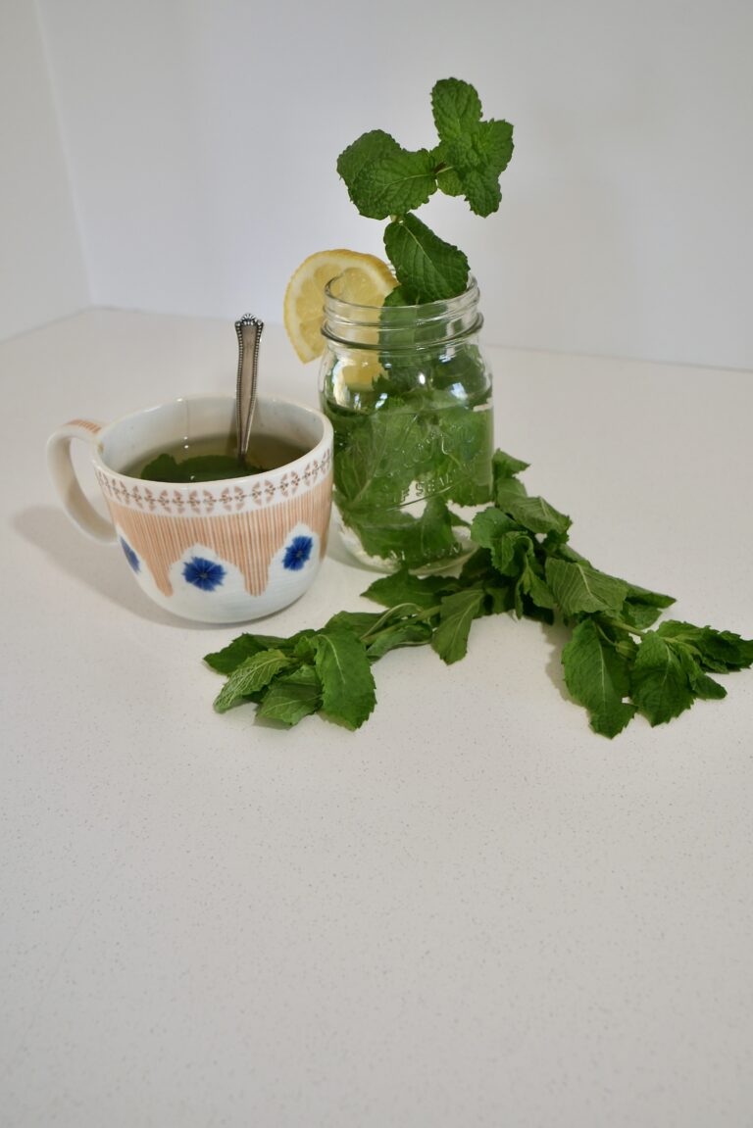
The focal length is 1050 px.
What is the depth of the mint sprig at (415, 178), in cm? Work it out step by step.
Edge pixels: (438, 81), (438, 301)
Real size: about 13.7 cm
Size in pixels = 301 - 81 = 220 px
Depth = focal length * real size / size in pixels = 1050 * 13.7 / 220 = 65.4 cm
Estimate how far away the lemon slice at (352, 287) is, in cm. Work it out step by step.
Edge pixels: (290, 343), (387, 265)
Real size: about 8.7 cm
Size in pixels = sqrt((387 - 290)^2 + (343 - 265)^2) = 124 px
Depth = focal length * real size / size in pixels = 1050 * 8.7 / 124 = 73.7 cm
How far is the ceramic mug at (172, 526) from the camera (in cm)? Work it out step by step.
Edge pixels: (52, 478), (331, 478)
Real size: about 18.0 cm
Size in pixels = 331 - 52 = 279 px
Depth = focal length * real size / size in pixels = 1050 * 18.0 / 279 = 67.7 cm
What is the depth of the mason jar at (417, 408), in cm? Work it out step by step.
Edge pixels: (417, 305), (424, 573)
Real size: about 17.9 cm
Size in pixels = sqrt((424 - 417)^2 + (573 - 305)^2) = 268 px
Depth = focal length * real size / size in pixels = 1050 * 17.9 / 268 = 70.1 cm
